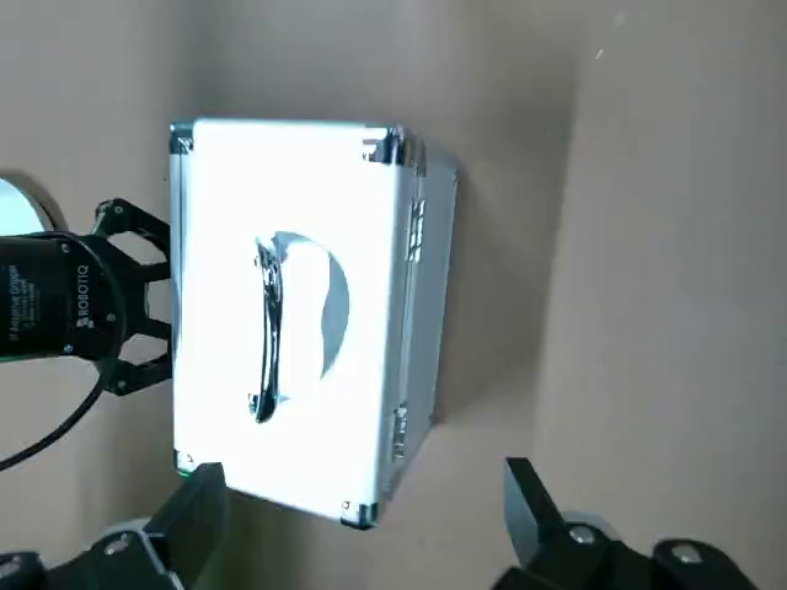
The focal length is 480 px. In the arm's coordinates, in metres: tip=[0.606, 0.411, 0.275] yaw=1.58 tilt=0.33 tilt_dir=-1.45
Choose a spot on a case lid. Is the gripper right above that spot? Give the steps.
Case lid: pixel (294, 307)
Going straight down, the gripper lands at: (488, 314)
Gap right in the picture ≈ -0.093 m
Gap up in the picture ≈ 0.028 m
Picture right, in the arm's axes = (cos(yaw), sin(yaw)) = (cos(1.58), sin(1.58)) = (-0.009, 1.000)
Picture up, in the arm's axes = (-sin(yaw), cos(yaw)) = (-1.000, -0.009)
Move = gap right × picture right + gap up × picture up = -0.093 × (-0.009, 1.000) + 0.028 × (-1.000, -0.009) = (-0.027, -0.093) m
Goal = tip + move = (0.606, 0.411) + (-0.027, -0.093) = (0.579, 0.318) m
Length of the move = √((-0.027)² + (-0.093)²) = 0.097 m
Lined up (within 0.02 m)? 0.097 ≥ 0.02, so no
